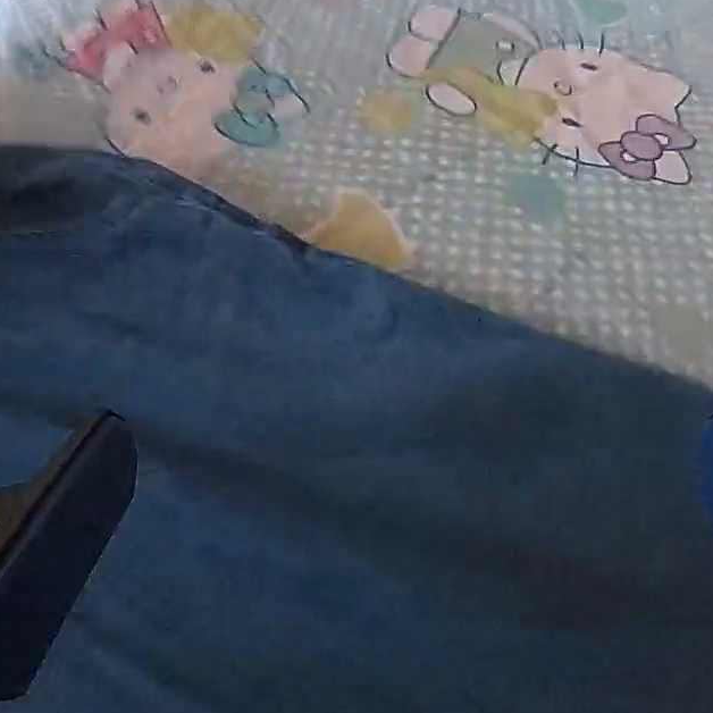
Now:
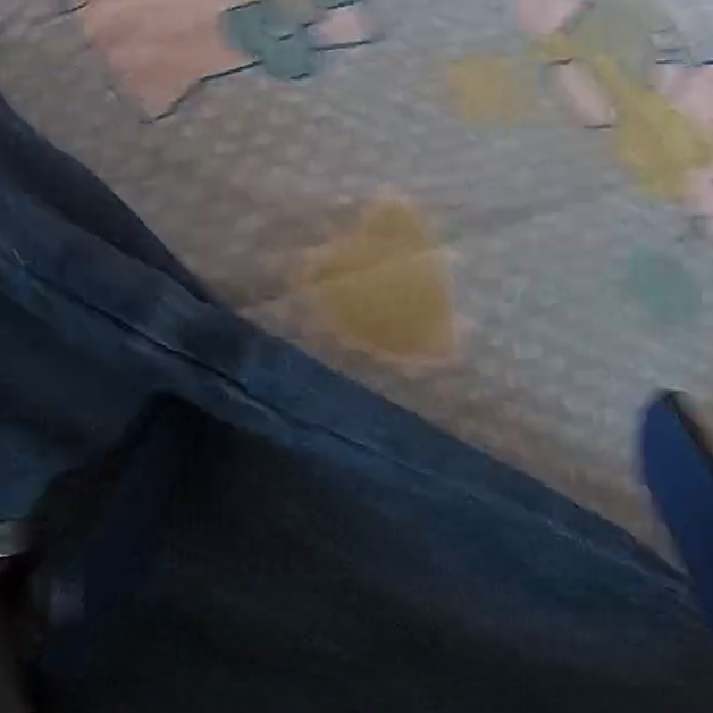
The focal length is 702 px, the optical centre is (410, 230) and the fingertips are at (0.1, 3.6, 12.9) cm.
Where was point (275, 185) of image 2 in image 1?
[276, 205]
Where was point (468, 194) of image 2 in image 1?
[391, 176]
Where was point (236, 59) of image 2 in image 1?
[230, 144]
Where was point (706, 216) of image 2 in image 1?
[560, 143]
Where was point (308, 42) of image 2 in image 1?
[271, 122]
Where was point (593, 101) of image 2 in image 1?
[459, 101]
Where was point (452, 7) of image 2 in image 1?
[354, 72]
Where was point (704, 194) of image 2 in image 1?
[556, 130]
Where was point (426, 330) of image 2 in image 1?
[390, 254]
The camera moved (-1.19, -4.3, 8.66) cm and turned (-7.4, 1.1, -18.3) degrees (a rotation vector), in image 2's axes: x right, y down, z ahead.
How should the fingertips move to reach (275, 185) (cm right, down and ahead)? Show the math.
In image 1: (276, 205)
Lens distortion: small
Corrected for the turn = (276, 205) rotated by (7.4, -1.1, 18.3) degrees = (289, 70)
Shift in y = 70 - 185 = -115 px
Pixels from centre = 70 - 230 = -160 px
Depth = (focal length * move down - pixels from centre * move ahead) / shift = (702 * (-4.3) - (-160) * 8.66) / (-115) = (-3018.6 - (-1385.6)) / (-115) = -1633 / (-115) = 14.2 cm
Right of the camera = (x - centre x) * depth / focal length = (275 - 410) * 14.2 / 702 = -2.7 cm
Down from the camera = (y - centre y) * depth / focal length = (185 - 230) * 14.2 / 702 = -0.9 cm
From the fingertips = (right, down, depth) - fingertips = (-2.7, -0.9, 14.2) - (0.1, 3.6, 12.9) = (-2.8, -4.5, 1.3) cm
Would the fingertips close on that exact spot? no
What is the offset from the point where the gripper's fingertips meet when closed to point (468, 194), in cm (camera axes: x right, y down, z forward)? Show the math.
In image 1: (391, 176)
Lens distortion: small
Corrected for the turn = (391, 176) rotated by (7.4, -1.1, 18.3) degrees = (410, 79)
Shift in y = 79 - 194 = -115 px
Pixels from centre = 79 - 230 = -151 px
Depth = (focal length * move down - pixels from centre * move ahead) / shift = (702 * (-4.3) - (-151) * 8.66) / (-115) = (-3018.6 - (-1307.66)) / (-115) = -1710.94 / (-115) = 14.9 cm
Right of the camera = (x - centre x) * depth / focal length = (468 - 410) * 14.9 / 702 = 1.2 cm
Down from the camera = (y - centre y) * depth / focal length = (194 - 230) * 14.9 / 702 = -0.8 cm
From the fingertips = (right, down, depth) - fingertips = (1.2, -0.8, 14.9) - (0.1, 3.6, 12.9) = (1.1, -4.4, 2.0) cm
Would the fingertips close on that exact spot? no
